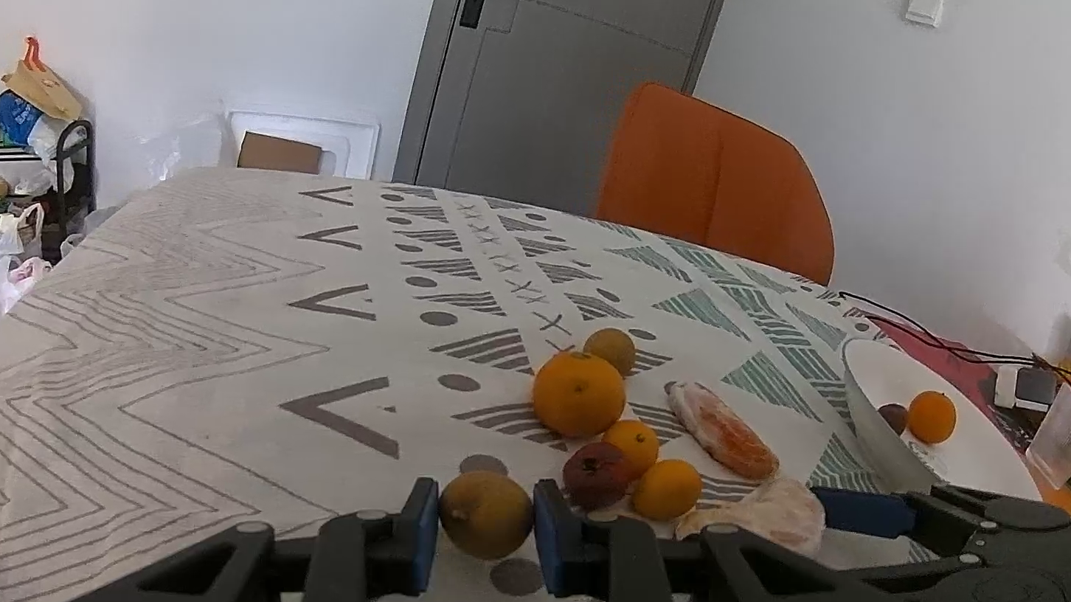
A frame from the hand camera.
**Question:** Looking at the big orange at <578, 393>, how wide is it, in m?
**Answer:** 0.038 meters

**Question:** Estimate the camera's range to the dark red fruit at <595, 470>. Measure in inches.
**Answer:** 7.6 inches

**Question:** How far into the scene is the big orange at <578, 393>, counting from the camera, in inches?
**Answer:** 8.4 inches

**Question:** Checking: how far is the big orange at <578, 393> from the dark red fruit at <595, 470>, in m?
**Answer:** 0.035 meters

